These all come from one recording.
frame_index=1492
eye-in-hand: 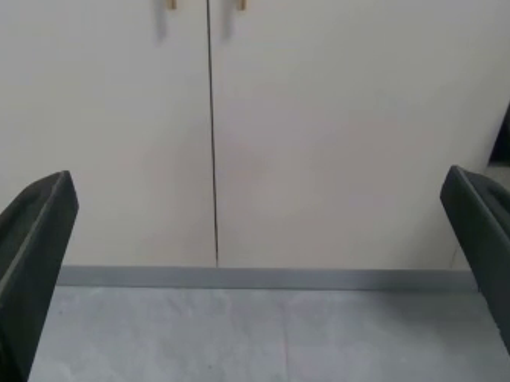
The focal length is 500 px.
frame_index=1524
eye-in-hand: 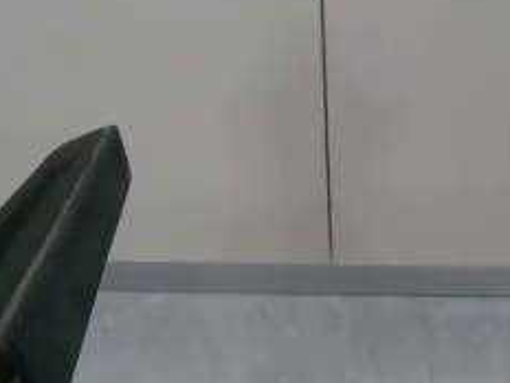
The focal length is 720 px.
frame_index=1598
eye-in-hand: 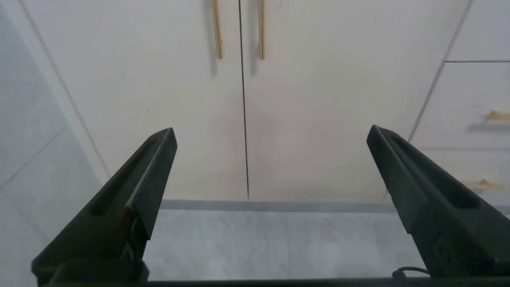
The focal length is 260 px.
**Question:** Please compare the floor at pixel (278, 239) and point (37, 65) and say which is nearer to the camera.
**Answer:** Point (37, 65), I think.

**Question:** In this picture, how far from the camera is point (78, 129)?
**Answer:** About 66.7 centimetres from the camera.

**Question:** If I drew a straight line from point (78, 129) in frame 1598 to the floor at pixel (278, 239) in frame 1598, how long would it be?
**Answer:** About 67.6 centimetres, straight-line.

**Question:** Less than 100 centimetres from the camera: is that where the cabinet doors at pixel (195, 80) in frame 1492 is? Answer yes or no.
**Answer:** Yes

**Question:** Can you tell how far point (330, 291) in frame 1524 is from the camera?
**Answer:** Roughly 101.3 centimetres from the viewpoint.

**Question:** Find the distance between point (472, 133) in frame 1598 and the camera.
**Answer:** Roughly 63.3 centimetres from the viewpoint.

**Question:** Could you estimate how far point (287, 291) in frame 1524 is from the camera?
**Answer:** 102.6 centimetres, roughly.

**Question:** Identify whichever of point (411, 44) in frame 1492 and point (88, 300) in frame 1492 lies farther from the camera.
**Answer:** Point (88, 300) in frame 1492 sits farther back.

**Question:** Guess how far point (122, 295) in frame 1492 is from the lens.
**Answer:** Roughly 99.9 centimetres.

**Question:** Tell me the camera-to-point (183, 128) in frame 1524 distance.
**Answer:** The camera is 79.4 centimetres from point (183, 128) in frame 1524.

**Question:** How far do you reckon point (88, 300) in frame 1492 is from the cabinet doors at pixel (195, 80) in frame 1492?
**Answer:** It comes to 55.5 centimetres.

